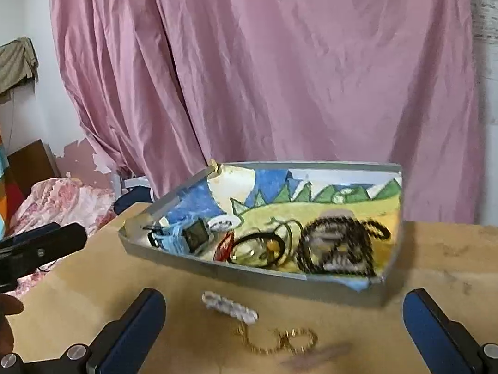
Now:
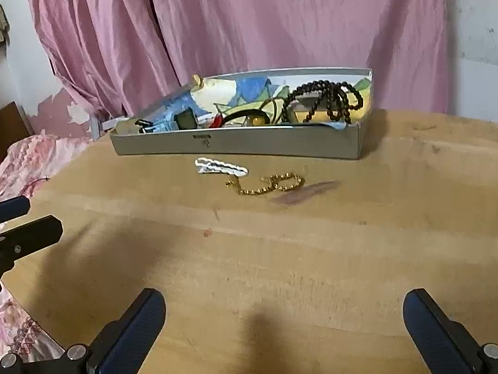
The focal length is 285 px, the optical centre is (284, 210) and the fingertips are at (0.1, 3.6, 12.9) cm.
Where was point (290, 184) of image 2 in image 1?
[302, 346]
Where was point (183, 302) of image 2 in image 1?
out of view
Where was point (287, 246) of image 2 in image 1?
out of view
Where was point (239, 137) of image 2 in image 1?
[250, 277]
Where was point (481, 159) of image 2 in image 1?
out of view
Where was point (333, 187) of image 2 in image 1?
[348, 352]
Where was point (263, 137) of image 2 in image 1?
[275, 280]
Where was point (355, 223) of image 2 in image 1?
out of view
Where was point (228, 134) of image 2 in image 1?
[238, 272]
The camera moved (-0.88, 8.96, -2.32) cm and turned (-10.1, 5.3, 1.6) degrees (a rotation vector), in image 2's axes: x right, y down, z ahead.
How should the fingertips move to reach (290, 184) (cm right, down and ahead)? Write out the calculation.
Match in image 1: (302, 346)
Lens distortion: too large to triangulate
Depth by eye ≈ 24.6 cm
Right of the camera = (x − centre x) × depth ÷ focal length = (290 − 284) × 24.6 ÷ 285 = 0.5 cm
Down from the camera = (y − centre y) × depth ÷ focal length = (184 − 210) × 24.6 ÷ 285 = -2.2 cm
From the fingertips = (right, down, depth) − fingertips = (0.5, -2.2, 24.6) − (0.1, 3.6, 12.9) = (0.4, -5.8, 11.7) cm
Between the fingers? no
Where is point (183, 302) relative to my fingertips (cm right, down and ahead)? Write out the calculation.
Match in image 1: out of view, so can't triangulate
Depth by eye ≈ 16.6 cm
Right of the camera ≈ -6.4 cm
Down from the camera ≈ 5.9 cm
From the fingertips = (right, down, depth) − fingertips = (-6.4, 5.9, 16.6) − (0.1, 3.6, 12.9) = (-6.5, 2.3, 3.7) cm
Between the fingers? no
